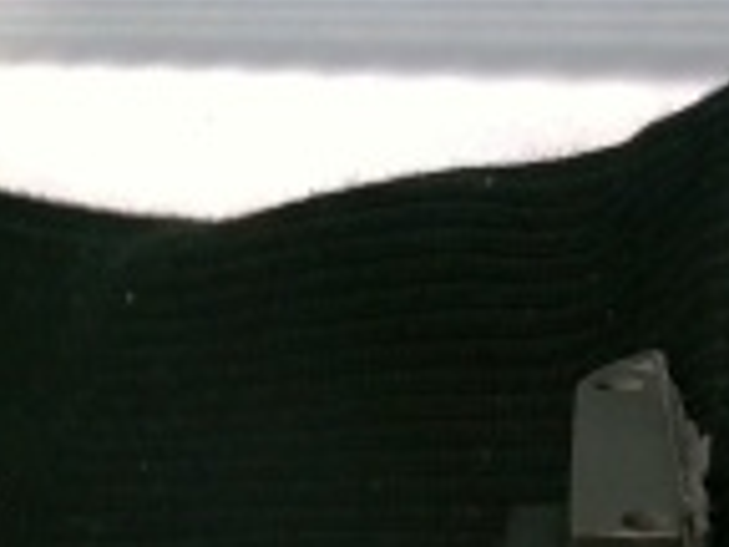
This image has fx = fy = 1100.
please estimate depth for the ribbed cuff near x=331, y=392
Around 5.6 inches.
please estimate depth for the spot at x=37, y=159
Around 8.5 inches.
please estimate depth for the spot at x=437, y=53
Around 7.4 inches.
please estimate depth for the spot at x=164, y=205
Around 7.6 inches.
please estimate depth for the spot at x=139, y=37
Around 8.9 inches.
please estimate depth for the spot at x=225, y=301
Around 6.4 inches.
